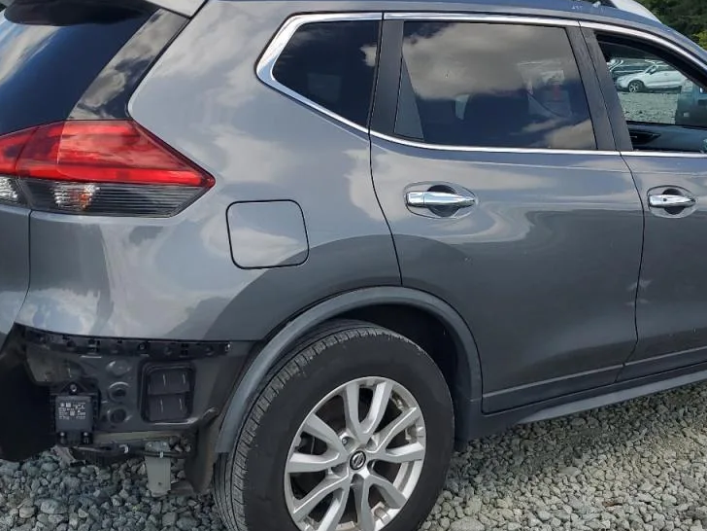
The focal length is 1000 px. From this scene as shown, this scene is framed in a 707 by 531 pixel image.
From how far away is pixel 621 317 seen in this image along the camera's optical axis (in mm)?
3624

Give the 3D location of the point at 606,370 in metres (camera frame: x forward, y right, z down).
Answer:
(3.68, 0.93, 0.38)

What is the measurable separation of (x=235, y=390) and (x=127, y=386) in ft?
0.99

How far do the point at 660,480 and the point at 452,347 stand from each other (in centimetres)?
122

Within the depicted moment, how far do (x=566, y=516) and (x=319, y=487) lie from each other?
1080mm

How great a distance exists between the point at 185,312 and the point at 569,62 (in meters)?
1.76

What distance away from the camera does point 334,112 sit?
3.02 meters

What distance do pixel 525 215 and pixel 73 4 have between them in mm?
1559

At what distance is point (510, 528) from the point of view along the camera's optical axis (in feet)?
11.6

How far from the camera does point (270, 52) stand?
294 centimetres

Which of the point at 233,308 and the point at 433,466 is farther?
the point at 433,466

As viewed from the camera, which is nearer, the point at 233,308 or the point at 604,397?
the point at 233,308

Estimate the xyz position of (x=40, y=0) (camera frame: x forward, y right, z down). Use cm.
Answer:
(314, -97, -83)

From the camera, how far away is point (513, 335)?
11.0ft

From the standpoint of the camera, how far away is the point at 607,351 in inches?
143

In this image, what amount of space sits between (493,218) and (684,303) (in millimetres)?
1066

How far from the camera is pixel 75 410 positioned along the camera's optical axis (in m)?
2.74

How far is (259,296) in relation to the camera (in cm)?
278

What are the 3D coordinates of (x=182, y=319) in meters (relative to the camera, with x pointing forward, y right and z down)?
(2.70, -0.46, 0.14)

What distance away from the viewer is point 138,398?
273 centimetres

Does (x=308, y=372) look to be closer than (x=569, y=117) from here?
Yes
